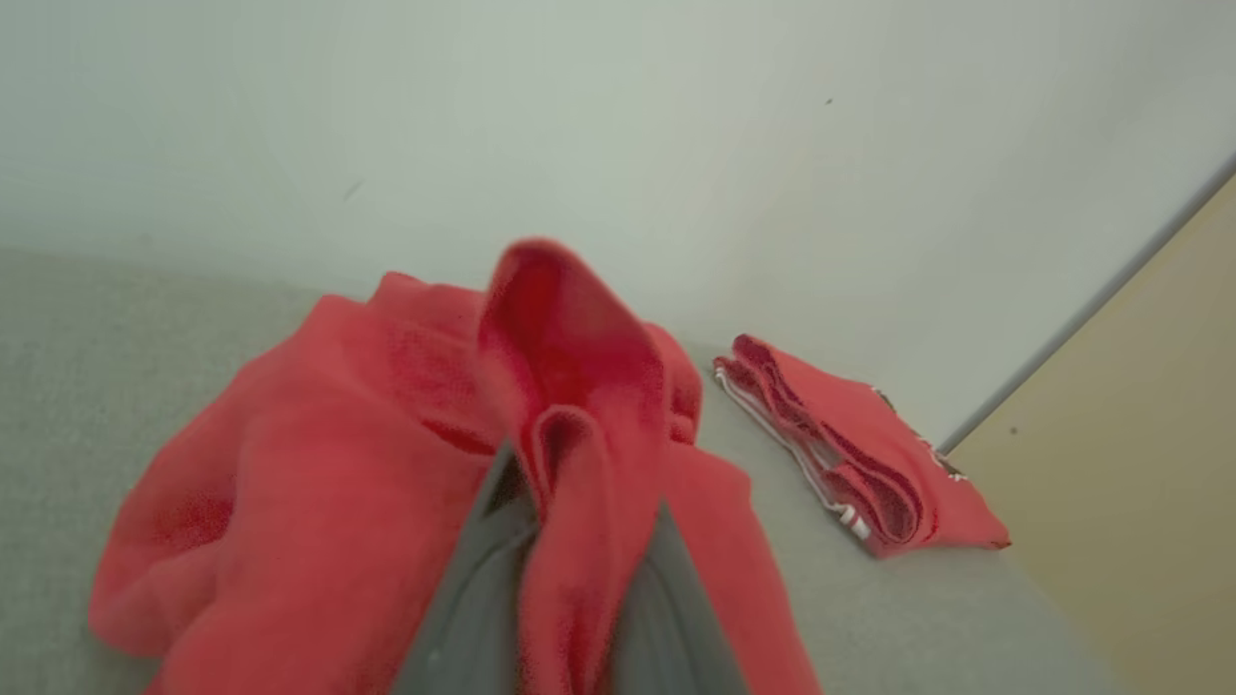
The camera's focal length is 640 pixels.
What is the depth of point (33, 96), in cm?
34.5
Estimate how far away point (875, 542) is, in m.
0.364
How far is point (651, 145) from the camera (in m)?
0.536
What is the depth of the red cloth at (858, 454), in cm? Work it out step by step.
Actual size ≈ 19.0 cm
Edge pixels: (740, 336), (949, 545)
Size in the image = sqrt((949 - 740)^2 + (545 - 336)^2) = 296 px
Distance = focal length * actual size / size in the image = 640 * 19.0 / 296 = 41.1 cm
